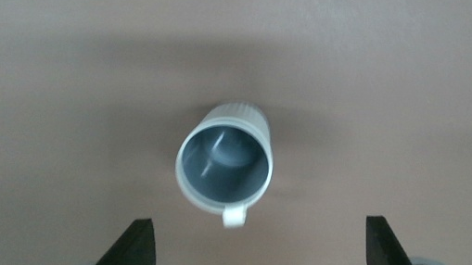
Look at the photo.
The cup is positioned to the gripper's left.
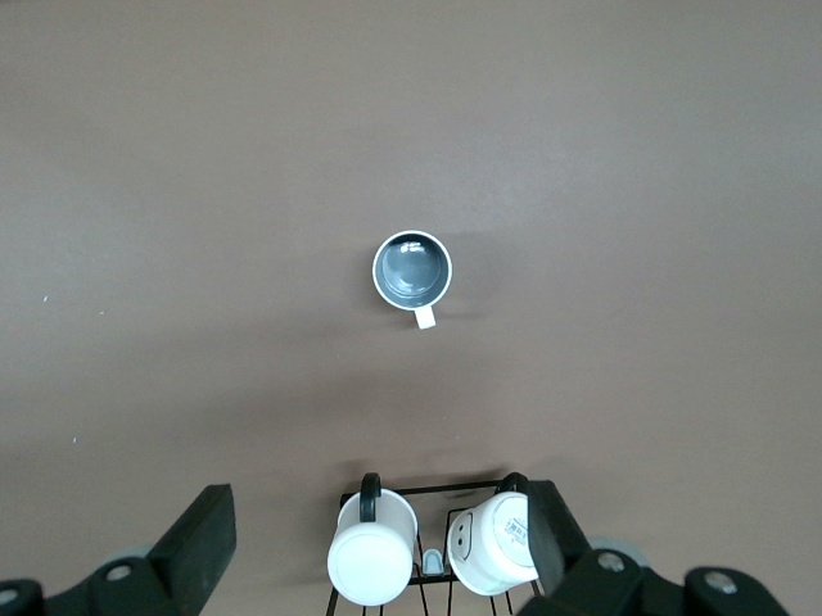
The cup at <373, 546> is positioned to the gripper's left.
